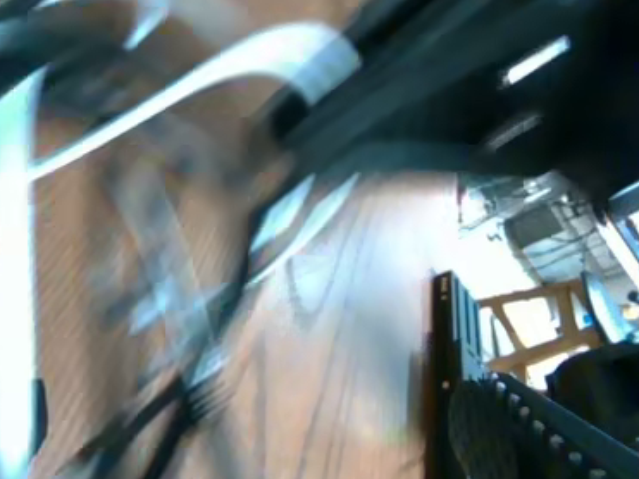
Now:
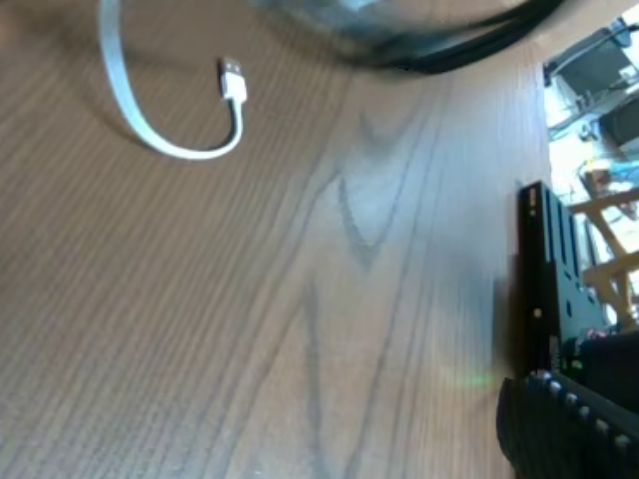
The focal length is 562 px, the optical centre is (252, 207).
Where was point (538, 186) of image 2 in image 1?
[448, 275]
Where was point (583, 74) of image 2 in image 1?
[492, 182]
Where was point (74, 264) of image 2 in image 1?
[78, 306]
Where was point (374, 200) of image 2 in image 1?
[315, 275]
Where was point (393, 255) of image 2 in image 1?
[328, 324]
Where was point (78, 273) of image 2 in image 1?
[80, 313]
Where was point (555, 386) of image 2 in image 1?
on the gripper
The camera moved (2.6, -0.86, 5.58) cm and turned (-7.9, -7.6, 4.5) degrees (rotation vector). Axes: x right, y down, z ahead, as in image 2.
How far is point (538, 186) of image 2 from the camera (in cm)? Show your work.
Match in image 1: (448, 275)
Lens distortion: small
With the camera's turn undone = (448, 275) rotated by (7.9, 7.6, -4.5) degrees = (537, 179)
Shift in y = 179 - 186 = -7 px, too small to triangulate
Estimated depth: about 53.6 cm
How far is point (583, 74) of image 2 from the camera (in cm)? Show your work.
Match in image 1: (492, 182)
Lens distortion: small
With the camera's turn undone = (492, 182) rotated by (7.9, 7.6, -4.5) degrees = (586, 75)
Shift in x = 586 - 583 = 3 px, too small to triangulate
Estimated depth: about 296.3 cm
